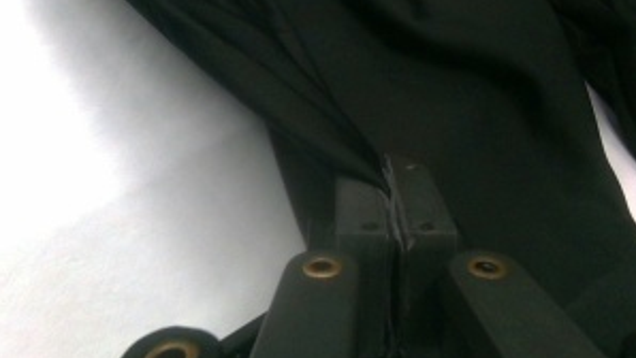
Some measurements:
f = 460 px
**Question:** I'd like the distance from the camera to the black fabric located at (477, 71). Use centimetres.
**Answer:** 18.4

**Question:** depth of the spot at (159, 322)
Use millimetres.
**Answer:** 124

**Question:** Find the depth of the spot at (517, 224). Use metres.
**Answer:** 0.169

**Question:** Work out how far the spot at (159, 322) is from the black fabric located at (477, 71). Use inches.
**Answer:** 5.8

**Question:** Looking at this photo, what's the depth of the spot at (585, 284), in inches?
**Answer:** 6.6

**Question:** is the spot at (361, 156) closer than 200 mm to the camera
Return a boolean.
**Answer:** true

